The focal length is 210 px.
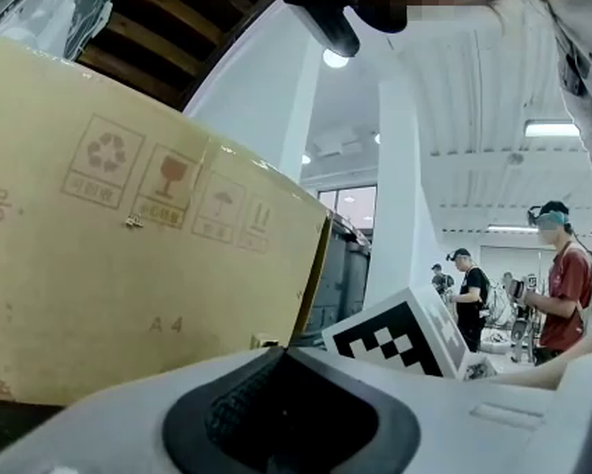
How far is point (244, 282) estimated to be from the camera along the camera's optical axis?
0.839 ft

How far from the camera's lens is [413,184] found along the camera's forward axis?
3.778 ft

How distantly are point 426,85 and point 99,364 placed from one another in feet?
8.294

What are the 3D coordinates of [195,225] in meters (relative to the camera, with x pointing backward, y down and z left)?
(-0.195, -0.012, 0.100)

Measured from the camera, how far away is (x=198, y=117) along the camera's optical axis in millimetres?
1373

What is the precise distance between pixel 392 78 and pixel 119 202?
1994 mm

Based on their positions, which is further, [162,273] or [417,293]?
[162,273]

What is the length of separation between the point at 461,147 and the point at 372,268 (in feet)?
7.671

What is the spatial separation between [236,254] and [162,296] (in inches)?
3.69

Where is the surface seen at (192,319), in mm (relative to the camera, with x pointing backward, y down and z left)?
(-205, 91, 113)

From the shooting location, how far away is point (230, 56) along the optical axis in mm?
1403

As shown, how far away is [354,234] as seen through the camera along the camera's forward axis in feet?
3.585

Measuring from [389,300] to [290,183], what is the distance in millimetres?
221

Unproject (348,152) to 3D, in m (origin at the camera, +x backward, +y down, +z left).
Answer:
(-4.723, -1.975, -1.249)

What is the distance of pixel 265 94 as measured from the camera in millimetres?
791

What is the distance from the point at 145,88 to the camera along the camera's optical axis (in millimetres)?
1113

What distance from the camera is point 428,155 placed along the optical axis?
254.2 cm

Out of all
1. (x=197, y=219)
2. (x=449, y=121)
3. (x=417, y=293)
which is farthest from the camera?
(x=449, y=121)

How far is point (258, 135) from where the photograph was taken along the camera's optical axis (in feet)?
2.361

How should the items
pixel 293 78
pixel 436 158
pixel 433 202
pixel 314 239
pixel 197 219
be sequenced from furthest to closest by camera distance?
pixel 433 202 → pixel 436 158 → pixel 293 78 → pixel 314 239 → pixel 197 219

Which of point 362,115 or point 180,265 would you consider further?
point 362,115

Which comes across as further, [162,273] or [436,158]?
[436,158]

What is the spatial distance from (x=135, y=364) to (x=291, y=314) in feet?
0.824
